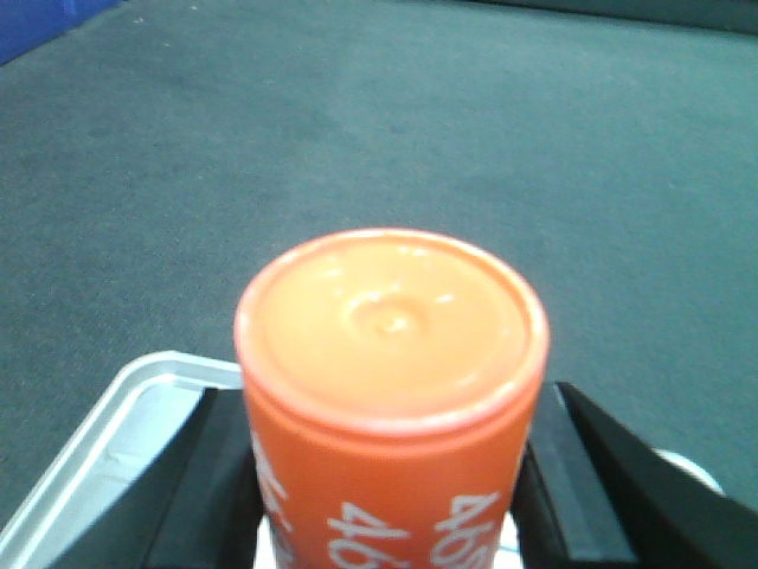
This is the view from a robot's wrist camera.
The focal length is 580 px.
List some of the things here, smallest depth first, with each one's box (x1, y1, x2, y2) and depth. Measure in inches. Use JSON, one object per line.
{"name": "white round object", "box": [654, 448, 725, 496], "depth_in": 9.1}
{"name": "silver metal tray", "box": [0, 351, 523, 569], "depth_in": 9.1}

